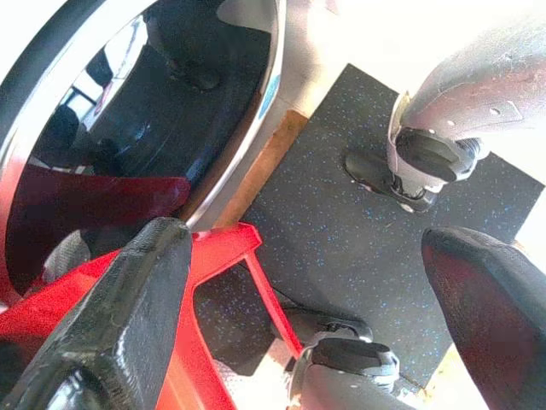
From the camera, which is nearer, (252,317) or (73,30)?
(73,30)

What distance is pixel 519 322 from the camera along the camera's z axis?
6.3 centimetres

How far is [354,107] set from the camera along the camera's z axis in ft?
2.352

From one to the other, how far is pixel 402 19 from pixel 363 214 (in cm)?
35.0

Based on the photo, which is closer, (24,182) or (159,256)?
(159,256)

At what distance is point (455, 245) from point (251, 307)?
62.9cm

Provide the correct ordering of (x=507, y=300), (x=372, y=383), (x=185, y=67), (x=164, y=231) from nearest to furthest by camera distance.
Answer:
(x=507, y=300) → (x=164, y=231) → (x=372, y=383) → (x=185, y=67)

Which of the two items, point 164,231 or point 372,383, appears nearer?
point 164,231

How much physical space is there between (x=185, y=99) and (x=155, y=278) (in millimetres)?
573

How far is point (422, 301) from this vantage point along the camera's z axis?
66.3cm

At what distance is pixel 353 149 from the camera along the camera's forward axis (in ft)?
2.314

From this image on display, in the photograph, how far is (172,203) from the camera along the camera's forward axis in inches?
22.82

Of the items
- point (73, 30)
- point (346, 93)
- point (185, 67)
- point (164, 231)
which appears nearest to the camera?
point (164, 231)

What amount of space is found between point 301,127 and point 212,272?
47.4cm

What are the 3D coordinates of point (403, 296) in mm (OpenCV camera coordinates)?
(250, 182, 666)

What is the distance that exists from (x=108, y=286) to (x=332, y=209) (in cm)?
64.3

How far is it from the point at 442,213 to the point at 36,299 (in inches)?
26.19

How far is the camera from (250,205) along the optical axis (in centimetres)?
70.2

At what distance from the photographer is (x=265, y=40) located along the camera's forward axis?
1.636 ft

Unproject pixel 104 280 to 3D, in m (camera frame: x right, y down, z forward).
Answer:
(-0.033, 0.015, 0.067)

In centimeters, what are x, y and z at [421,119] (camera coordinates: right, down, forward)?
(13.8, -7.8, 32.4)

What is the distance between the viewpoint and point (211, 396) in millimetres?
275

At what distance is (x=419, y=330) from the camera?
0.659 metres
